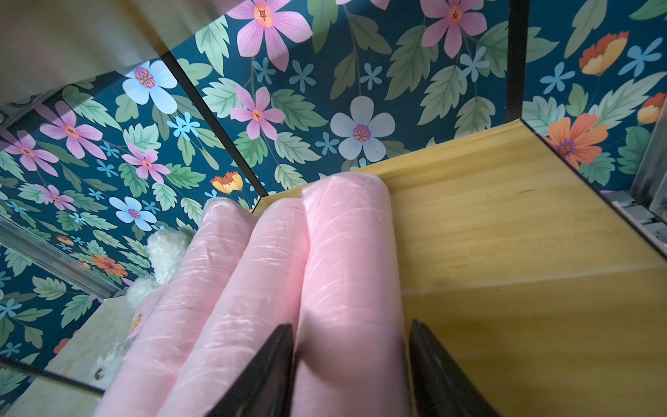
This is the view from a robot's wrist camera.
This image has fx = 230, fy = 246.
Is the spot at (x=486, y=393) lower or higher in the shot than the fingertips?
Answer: In the shot, the spot at (x=486, y=393) appears lower than the fingertips.
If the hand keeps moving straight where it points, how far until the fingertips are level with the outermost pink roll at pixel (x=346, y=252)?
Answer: Estimated 0.030 m.
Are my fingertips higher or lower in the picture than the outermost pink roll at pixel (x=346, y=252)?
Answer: In the picture, the fingertips appear lower than the outermost pink roll at pixel (x=346, y=252).
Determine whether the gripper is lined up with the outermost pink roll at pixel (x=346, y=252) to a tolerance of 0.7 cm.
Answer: No.
